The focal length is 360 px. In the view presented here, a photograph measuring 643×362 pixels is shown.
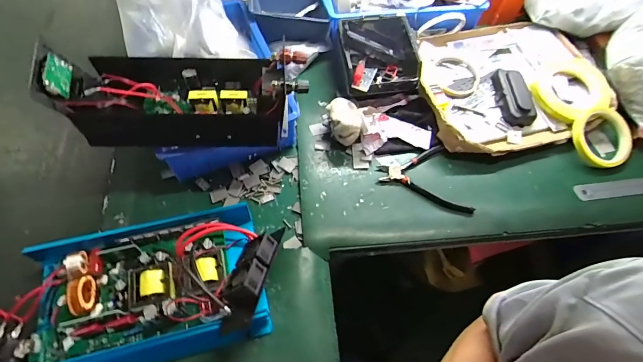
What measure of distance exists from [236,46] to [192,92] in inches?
5.15

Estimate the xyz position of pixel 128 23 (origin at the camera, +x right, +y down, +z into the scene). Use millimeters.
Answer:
(-278, -228, 526)

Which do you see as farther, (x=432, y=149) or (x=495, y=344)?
(x=432, y=149)

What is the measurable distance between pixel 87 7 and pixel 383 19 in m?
0.590

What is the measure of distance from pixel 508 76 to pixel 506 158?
0.483 feet

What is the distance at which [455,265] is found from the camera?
1054 millimetres

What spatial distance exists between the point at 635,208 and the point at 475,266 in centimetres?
56.7

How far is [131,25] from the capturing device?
1.728 feet

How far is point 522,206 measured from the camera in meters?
0.521

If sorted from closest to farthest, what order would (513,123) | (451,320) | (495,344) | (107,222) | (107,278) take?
(495,344) < (107,278) < (107,222) < (513,123) < (451,320)

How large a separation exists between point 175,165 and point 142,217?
0.297ft

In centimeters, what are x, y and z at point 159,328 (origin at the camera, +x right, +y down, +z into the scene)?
(-18.4, 16.8, 41.5)

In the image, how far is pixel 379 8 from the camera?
2.029 ft

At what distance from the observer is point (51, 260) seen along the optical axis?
46.2 centimetres

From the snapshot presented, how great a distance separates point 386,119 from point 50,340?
522 millimetres

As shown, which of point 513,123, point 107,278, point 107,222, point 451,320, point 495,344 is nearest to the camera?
point 495,344

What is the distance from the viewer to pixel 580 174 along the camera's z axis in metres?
0.547

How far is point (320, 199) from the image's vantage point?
527mm

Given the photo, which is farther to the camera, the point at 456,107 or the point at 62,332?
the point at 456,107

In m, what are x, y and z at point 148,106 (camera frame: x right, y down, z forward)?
(-0.234, -0.101, 0.493)

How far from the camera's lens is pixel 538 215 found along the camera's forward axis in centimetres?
52.5

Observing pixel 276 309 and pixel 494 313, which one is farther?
pixel 276 309

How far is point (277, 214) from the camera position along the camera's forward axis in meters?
0.524
